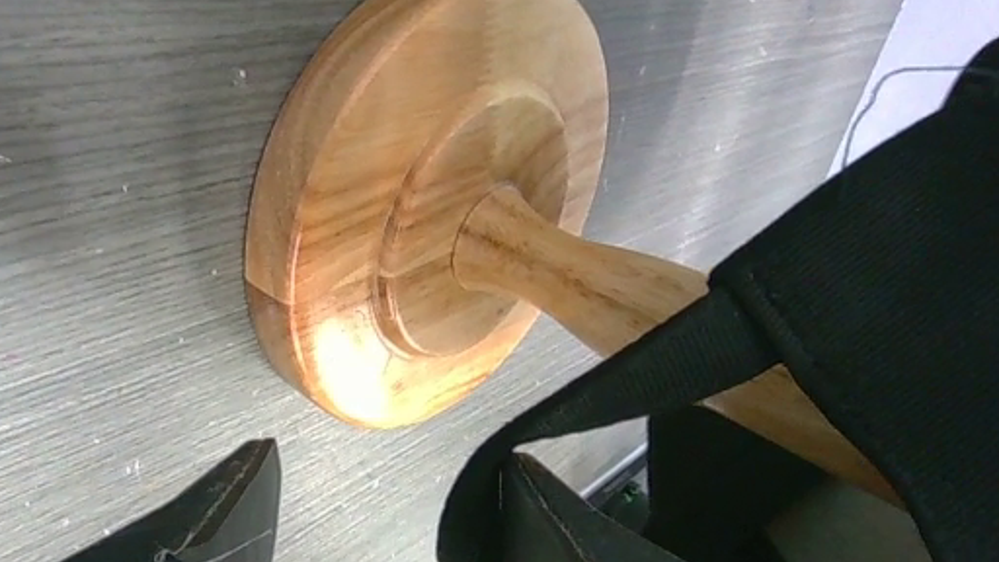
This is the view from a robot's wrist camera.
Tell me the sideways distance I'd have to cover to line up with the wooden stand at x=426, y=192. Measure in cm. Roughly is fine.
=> 1 centimeter to the right
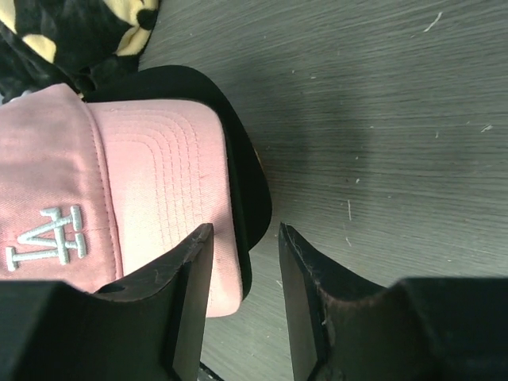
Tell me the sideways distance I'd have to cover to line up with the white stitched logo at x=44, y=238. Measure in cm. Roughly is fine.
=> 11 centimeters to the left
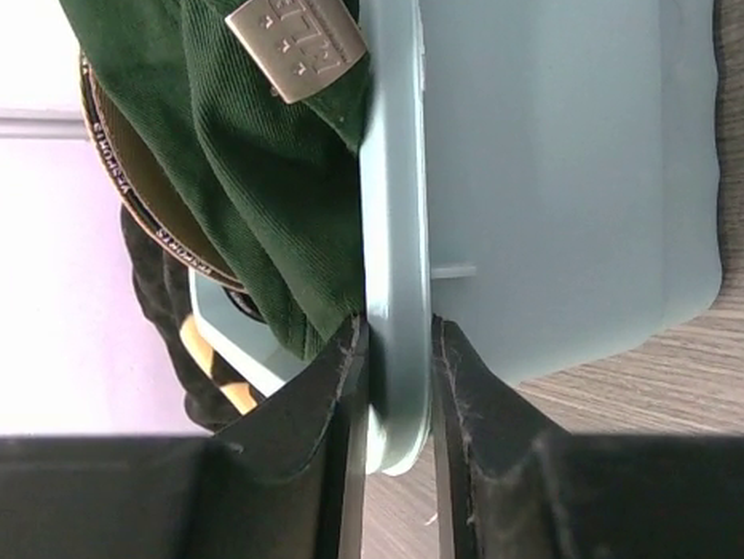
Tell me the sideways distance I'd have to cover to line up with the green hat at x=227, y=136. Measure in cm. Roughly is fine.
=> 4 centimeters to the left
